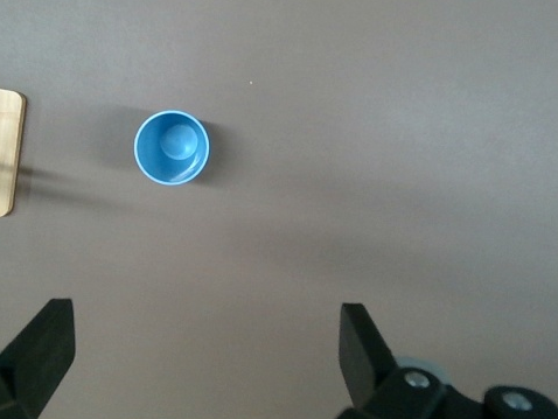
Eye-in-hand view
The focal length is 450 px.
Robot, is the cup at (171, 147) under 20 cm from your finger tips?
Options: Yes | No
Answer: No
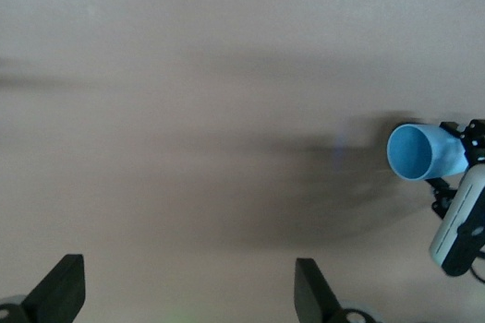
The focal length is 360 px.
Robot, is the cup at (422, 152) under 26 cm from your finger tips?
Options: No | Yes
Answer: No
